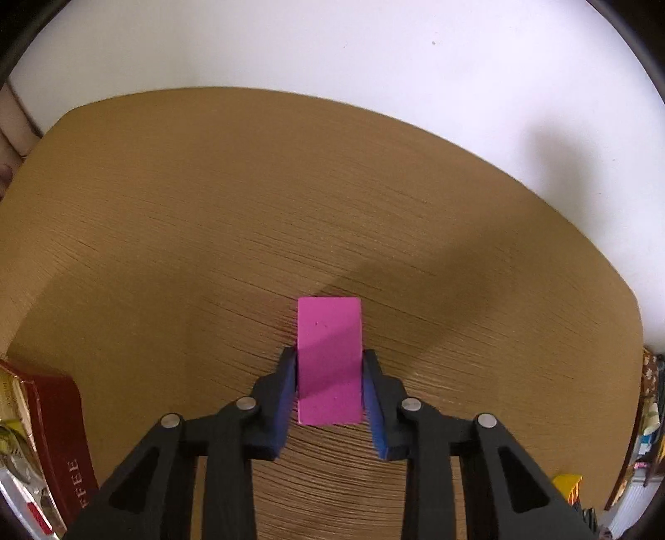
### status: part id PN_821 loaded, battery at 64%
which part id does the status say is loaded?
the loaded part id is PN_821.

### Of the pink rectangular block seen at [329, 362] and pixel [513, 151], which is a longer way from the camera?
pixel [513, 151]

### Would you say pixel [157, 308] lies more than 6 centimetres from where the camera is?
yes

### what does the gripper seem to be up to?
it looks like it's picking up or placing a small block.

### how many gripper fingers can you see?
there are two gripper fingers.

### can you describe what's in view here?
a black two-fingered gripper is reaching over a brown surface with a rounded edge, with a pink rectangular block between its fingertips. there's a dark red container with some items in it at the lower left, and a bit of clutter at the lower right. beyond the brown surface is a plain white area.

